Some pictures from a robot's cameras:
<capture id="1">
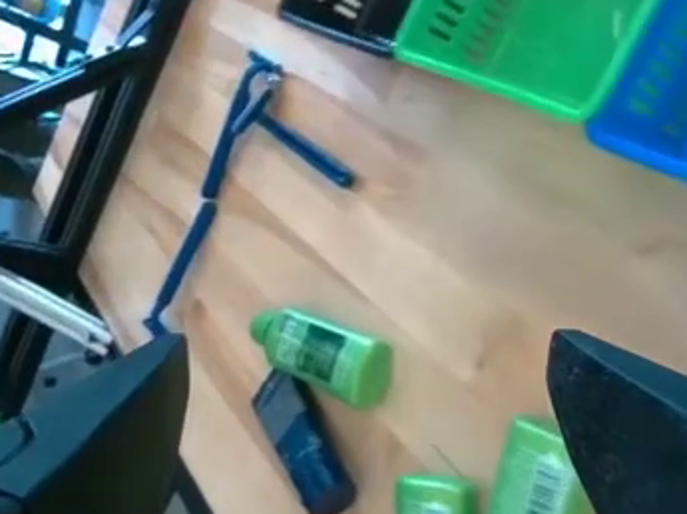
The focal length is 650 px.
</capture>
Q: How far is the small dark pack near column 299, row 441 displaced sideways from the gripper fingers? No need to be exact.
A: 2 centimeters to the left
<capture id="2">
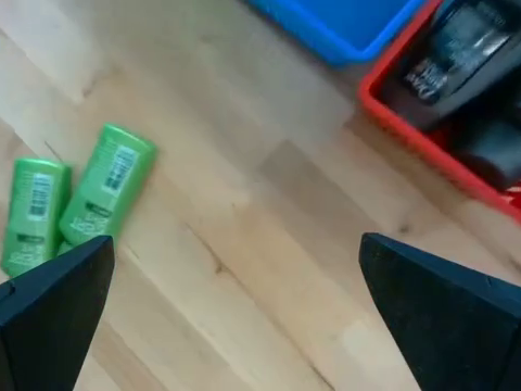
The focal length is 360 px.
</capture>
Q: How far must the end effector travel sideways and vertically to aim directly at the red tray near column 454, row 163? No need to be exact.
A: 10 centimeters to the right, 1 centimeter up
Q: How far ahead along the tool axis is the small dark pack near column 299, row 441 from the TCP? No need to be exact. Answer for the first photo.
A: 21 centimeters
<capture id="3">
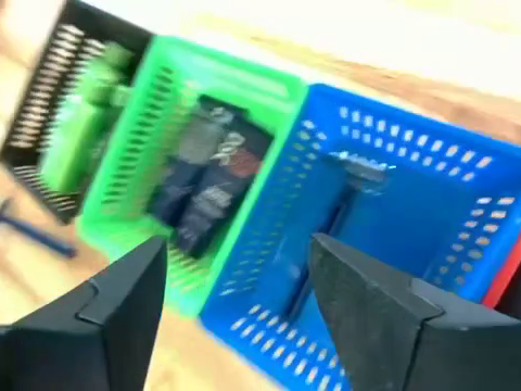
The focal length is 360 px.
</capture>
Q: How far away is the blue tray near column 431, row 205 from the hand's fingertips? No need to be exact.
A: 15 centimeters
